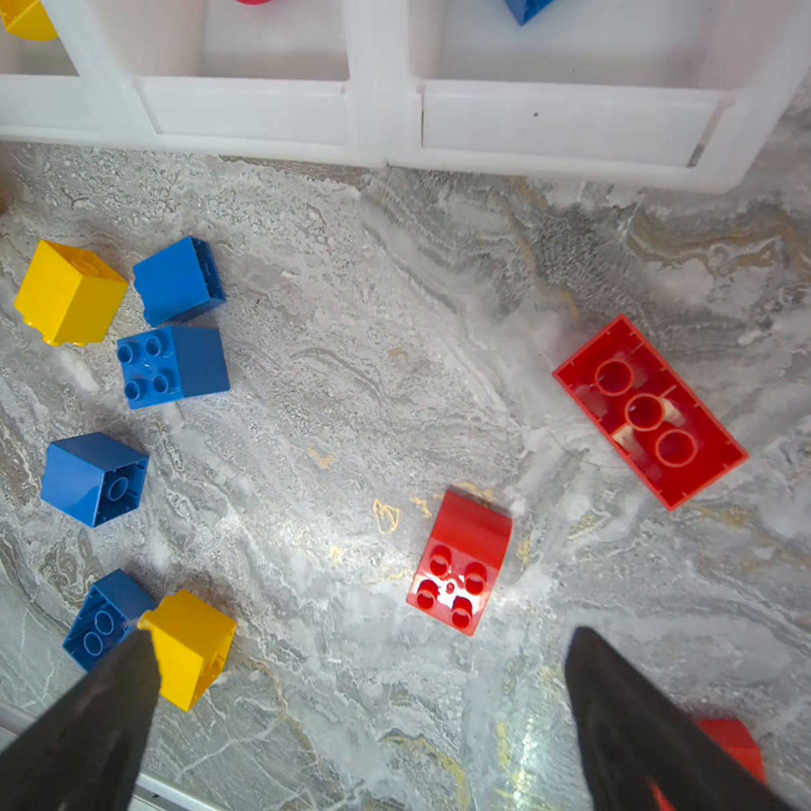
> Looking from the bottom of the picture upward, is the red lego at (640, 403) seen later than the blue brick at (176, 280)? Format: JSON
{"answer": "no"}
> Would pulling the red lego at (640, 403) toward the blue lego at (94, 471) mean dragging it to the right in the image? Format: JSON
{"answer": "no"}
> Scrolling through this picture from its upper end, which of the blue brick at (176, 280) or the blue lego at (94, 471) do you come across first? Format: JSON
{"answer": "the blue brick"}
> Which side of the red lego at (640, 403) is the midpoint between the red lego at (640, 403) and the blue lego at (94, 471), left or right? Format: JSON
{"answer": "left"}
